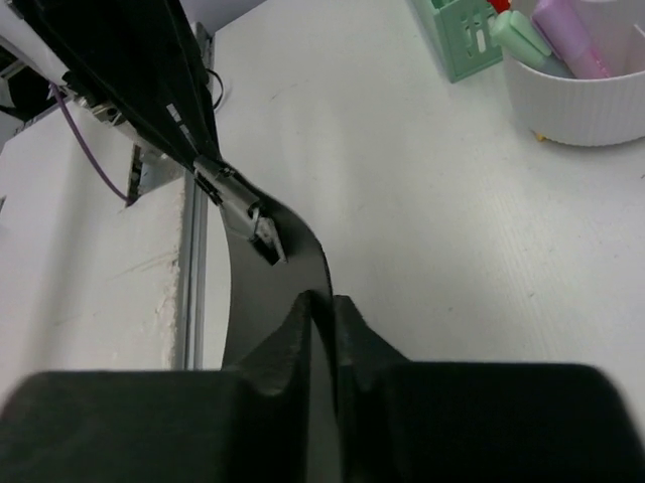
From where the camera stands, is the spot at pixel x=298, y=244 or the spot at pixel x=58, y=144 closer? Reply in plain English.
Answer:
Of the spot at pixel x=298, y=244 and the spot at pixel x=58, y=144, nearest the camera position is the spot at pixel x=298, y=244.
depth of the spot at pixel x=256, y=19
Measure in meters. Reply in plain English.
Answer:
The camera sees the spot at pixel x=256, y=19 at a depth of 0.691 m.
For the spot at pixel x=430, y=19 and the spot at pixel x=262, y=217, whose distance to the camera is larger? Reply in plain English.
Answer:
Checking the spot at pixel x=430, y=19 against the spot at pixel x=262, y=217, the farther from the camera turns out to be the spot at pixel x=430, y=19.
